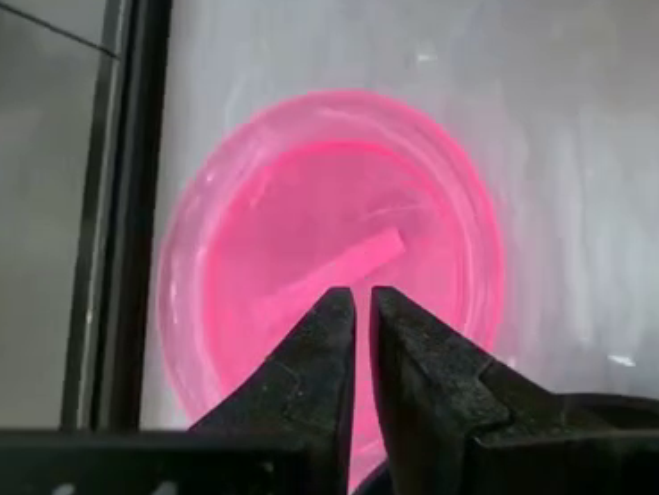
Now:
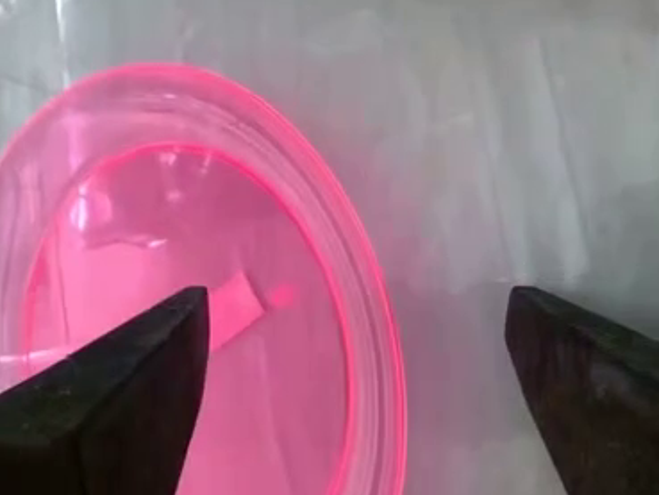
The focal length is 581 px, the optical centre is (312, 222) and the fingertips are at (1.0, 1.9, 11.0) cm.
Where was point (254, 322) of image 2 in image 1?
[397, 257]
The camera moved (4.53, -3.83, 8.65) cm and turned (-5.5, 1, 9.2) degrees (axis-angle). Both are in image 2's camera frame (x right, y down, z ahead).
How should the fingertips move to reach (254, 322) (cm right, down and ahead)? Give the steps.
In image 1: (397, 257)
Lens distortion: small
Without the rotation = (397, 257) rotated by (5.5, -1, -9.2) degrees = (387, 188)
Disparity in y = 188 − 322 = -134 px
Pixels from centre = 188 − 222 = -34 px
Depth = (focal length × move down − pixels from centre × move ahead) ÷ disparity = (581 × (-3.83) − (-34) × 8.65) ÷ (-134) = (-2225.23 − (-294.1)) ÷ (-134) = -1931.13 ÷ (-134) = 14.4 cm
Right of the camera = (x − centre x) × depth ÷ focal length = (254 − 312) × 14.4 ÷ 581 = -1.4 cm
Down from the camera = (y − centre y) × depth ÷ focal length = (322 − 222) × 14.4 ÷ 581 = 2.5 cm
Offset = (right, down, depth) − fingertips = (-1.4, 2.5, 14.4) − (1.0, 1.9, 11.0) = (-2.4, 0.6, 3.4) cm
If I closed now, would that point be between the fingertips? no
